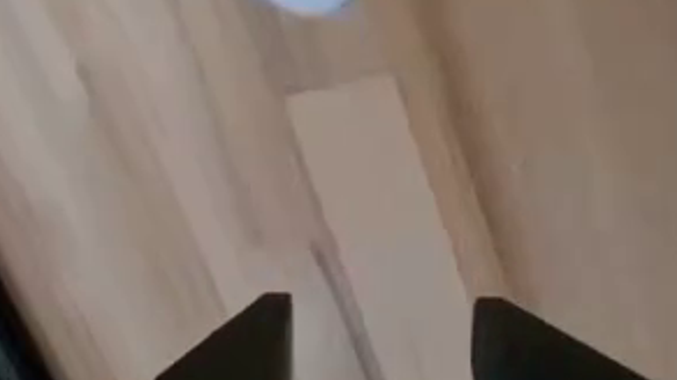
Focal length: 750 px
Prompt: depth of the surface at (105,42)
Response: Around 269 mm.

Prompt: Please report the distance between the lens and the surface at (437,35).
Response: Depth: 194 mm.

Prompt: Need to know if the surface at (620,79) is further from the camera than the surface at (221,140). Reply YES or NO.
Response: NO.

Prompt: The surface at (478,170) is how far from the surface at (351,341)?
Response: I'd say 90 mm.

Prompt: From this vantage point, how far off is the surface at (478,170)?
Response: 204 mm, roughly.

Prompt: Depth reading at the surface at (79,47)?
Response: Estimated at 278 mm.

